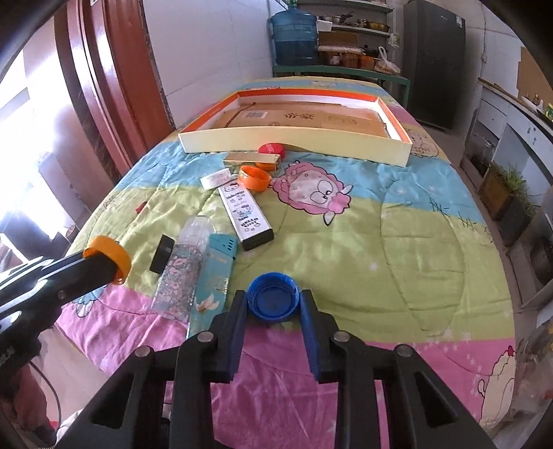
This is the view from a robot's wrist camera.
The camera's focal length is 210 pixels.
- distance between the surface at column 259, row 219 and the surface at column 346, row 305 (inches): 3.5
- the surface at column 350, row 219 or the surface at column 202, row 270 farther away: surface at column 350, row 219
- further back: the surface at column 428, row 152 or the surface at column 346, row 305: surface at column 428, row 152
- true distance the surface at column 416, row 307 to the surface at column 202, row 270 (inches): 5.8
- distance from camera to the surface at column 416, row 307 (inches): 4.5
- the surface at column 259, row 219 depth value (inches): 6.3
- camera-to-surface at column 136, row 110 distance (inches): 10.5
